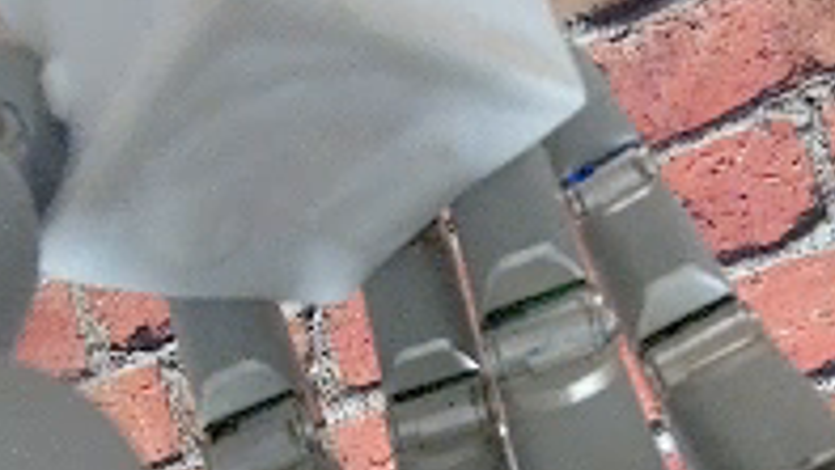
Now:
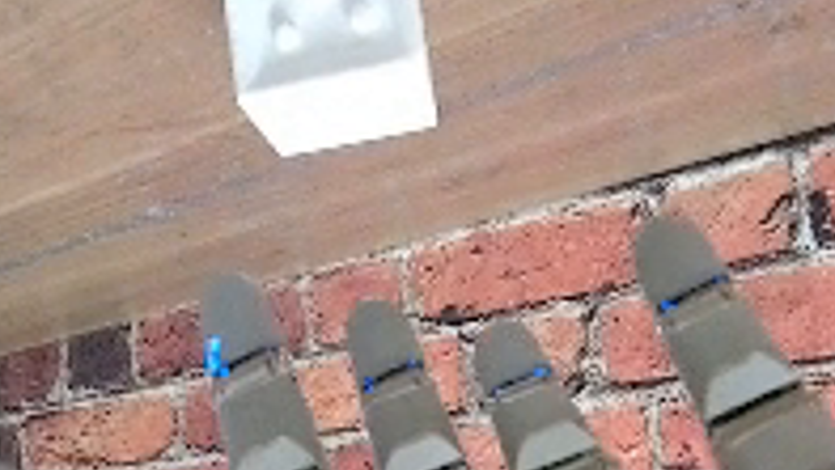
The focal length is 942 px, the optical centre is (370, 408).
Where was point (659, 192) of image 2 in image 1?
hidden
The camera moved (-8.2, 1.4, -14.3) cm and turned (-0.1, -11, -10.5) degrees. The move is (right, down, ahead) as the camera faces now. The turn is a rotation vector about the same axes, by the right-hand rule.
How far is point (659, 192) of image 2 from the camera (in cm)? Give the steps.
Same point in image 1: hidden, so can't triangulate
Estimated depth ≈ 67.4 cm
